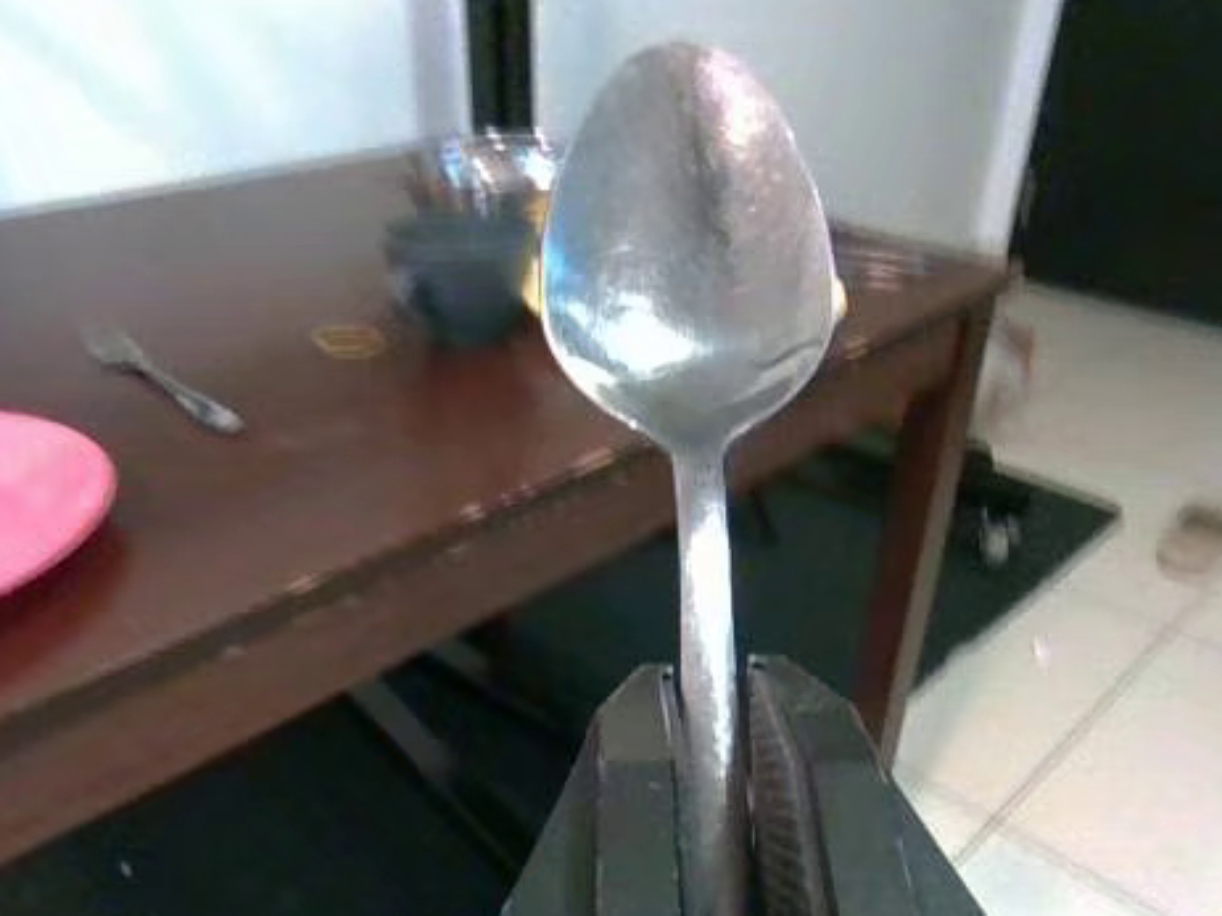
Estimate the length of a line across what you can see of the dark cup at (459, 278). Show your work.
True size ≈ 7.5 cm
Edges: (391, 278), (521, 278)
Size in pixels = 521 - 391 = 130 px
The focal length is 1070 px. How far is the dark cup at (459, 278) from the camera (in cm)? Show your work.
Depth = focal length · true size / size in pixels = 1070 · 7.5 / 130 = 61.7 cm
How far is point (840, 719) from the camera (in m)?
0.088
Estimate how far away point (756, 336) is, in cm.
12.9
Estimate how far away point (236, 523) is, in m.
0.434
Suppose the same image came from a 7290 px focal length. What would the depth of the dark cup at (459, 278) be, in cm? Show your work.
Depth = focal length · true size / size in pixels = 7290 · 7.5 / 130 = 420.6 cm
